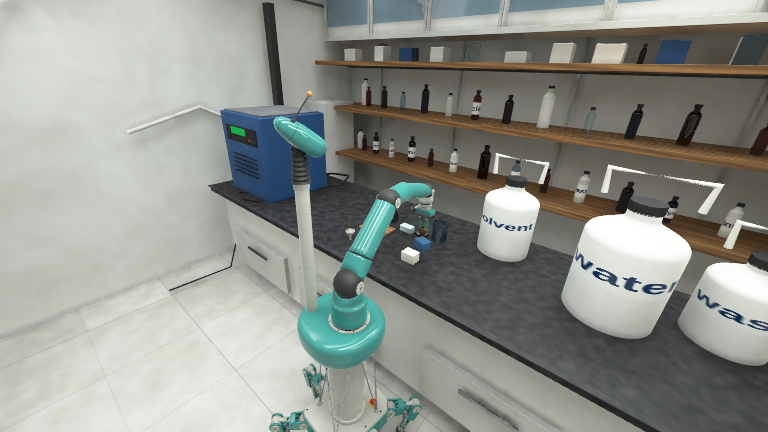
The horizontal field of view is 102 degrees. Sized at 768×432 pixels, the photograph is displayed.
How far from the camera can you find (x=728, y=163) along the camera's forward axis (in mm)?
1625

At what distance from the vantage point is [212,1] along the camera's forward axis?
253.9 cm

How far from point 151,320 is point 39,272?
810 millimetres

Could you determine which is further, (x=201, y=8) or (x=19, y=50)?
(x=201, y=8)

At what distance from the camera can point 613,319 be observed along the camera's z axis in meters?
1.21

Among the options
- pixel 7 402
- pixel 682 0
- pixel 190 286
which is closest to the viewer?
pixel 682 0

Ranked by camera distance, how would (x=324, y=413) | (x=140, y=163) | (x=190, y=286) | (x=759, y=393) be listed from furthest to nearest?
(x=190, y=286)
(x=140, y=163)
(x=324, y=413)
(x=759, y=393)

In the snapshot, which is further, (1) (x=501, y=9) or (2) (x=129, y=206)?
(2) (x=129, y=206)

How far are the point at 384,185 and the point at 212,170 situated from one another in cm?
198.9

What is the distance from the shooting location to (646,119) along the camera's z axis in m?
2.23

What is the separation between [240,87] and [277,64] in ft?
1.36

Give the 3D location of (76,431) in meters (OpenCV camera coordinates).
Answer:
(-1.629, 1.142, 1.646)

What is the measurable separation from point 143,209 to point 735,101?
14.118 ft

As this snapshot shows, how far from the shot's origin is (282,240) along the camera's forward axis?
228.3 cm

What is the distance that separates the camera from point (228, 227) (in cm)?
321.9

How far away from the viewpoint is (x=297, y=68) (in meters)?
3.29

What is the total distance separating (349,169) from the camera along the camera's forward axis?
151.98 inches

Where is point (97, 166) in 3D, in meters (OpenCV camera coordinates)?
(-2.118, -0.366, 2.296)

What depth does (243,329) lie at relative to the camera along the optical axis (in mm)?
2319

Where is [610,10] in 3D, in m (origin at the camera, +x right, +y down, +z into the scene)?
(1.352, -1.226, 1.854)

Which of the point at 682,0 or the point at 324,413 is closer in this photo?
the point at 324,413

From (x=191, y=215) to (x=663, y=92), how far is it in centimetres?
388.7

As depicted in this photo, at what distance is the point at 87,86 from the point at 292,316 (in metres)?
2.16
